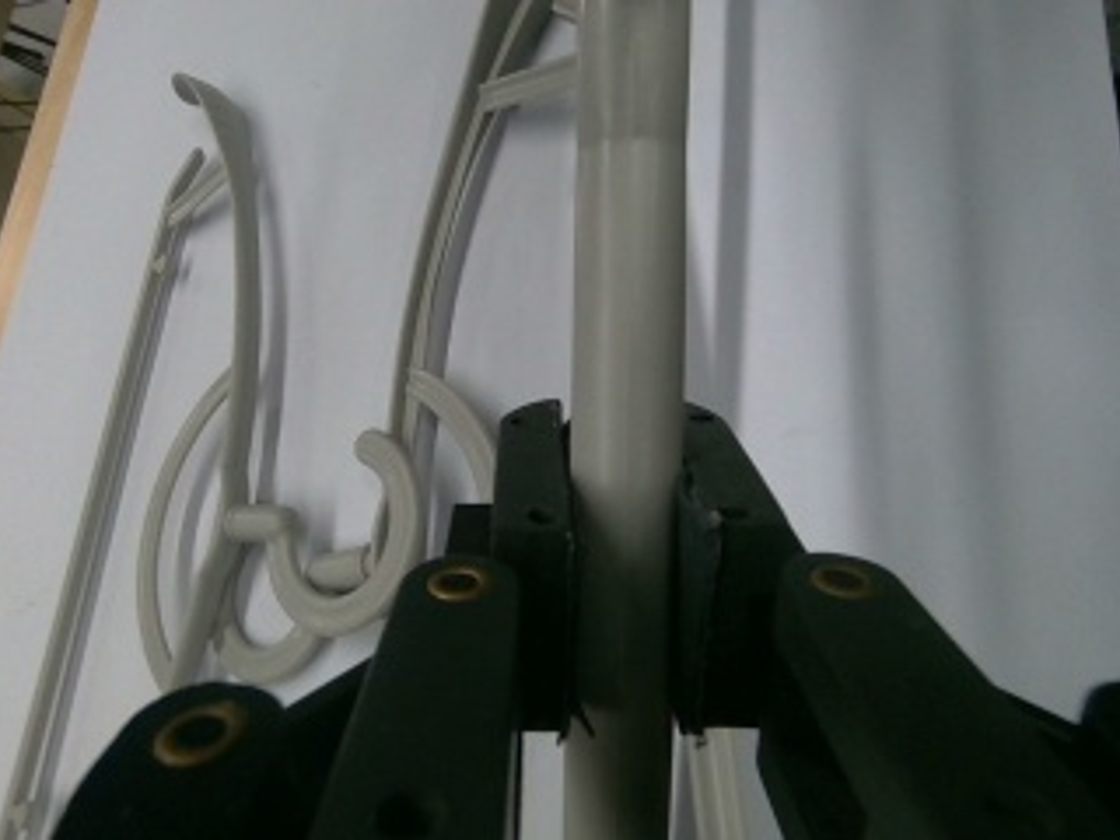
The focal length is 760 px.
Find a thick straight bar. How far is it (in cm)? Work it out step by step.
Pixel: (628, 351)
Edge pixels: (571, 418), (680, 420)
Size in pixels = √((680 - 571)² + (420 - 418)²) = 109 px
True size ≈ 1.3 cm
Depth = focal length · true size / size in pixels = 760 · 1.3 / 109 = 9.1 cm
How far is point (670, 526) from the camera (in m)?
0.09
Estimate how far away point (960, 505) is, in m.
0.17
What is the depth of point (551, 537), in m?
0.08
